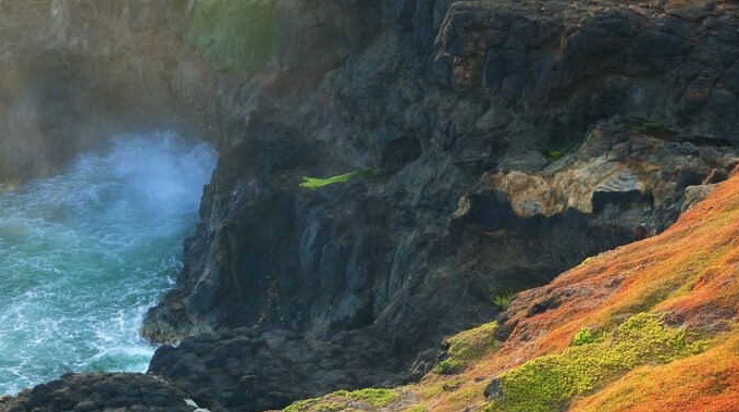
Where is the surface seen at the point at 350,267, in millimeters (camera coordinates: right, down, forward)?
(-946, 3188, 53777)

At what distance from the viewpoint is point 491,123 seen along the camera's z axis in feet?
168

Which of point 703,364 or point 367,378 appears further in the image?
point 367,378

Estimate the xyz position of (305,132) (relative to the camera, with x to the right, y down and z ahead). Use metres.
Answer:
(-3.86, -4.45, 63.46)

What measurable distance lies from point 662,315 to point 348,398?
12924 mm

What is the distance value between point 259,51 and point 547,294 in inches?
1343

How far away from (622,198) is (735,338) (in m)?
17.5

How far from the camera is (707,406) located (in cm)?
2453

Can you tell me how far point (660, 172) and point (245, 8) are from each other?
33.1 metres

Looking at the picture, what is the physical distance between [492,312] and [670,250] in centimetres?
1042

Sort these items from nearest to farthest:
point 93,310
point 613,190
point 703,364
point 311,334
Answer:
point 703,364 < point 613,190 < point 311,334 < point 93,310

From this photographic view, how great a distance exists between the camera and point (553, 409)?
29844 mm

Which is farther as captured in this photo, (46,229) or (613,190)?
(46,229)

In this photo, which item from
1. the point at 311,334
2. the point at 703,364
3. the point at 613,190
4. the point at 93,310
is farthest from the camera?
the point at 93,310

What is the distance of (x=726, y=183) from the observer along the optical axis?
41.5m

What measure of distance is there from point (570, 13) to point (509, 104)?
5.15 m

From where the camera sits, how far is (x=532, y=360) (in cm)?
3244

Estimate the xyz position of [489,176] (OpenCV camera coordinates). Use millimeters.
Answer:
(5558, -1362, 48573)

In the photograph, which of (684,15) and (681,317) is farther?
(684,15)

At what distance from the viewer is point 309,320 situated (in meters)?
55.1

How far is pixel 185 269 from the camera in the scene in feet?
212

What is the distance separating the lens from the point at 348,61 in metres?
61.7

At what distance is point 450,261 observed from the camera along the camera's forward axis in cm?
4809
